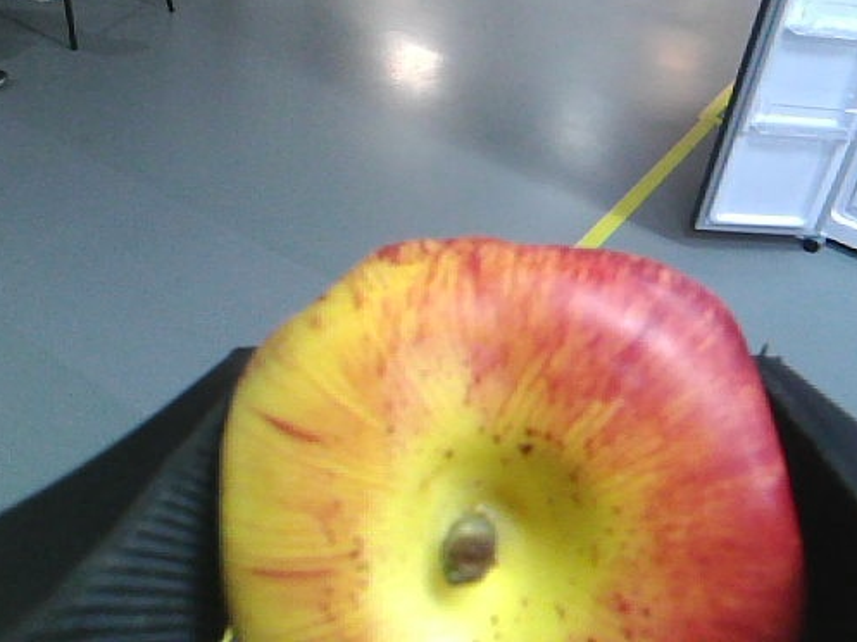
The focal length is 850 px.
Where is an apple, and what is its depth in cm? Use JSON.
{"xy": [500, 442], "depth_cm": 9.3}
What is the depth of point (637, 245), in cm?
233.0
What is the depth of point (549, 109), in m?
2.989
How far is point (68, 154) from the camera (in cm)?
235.0
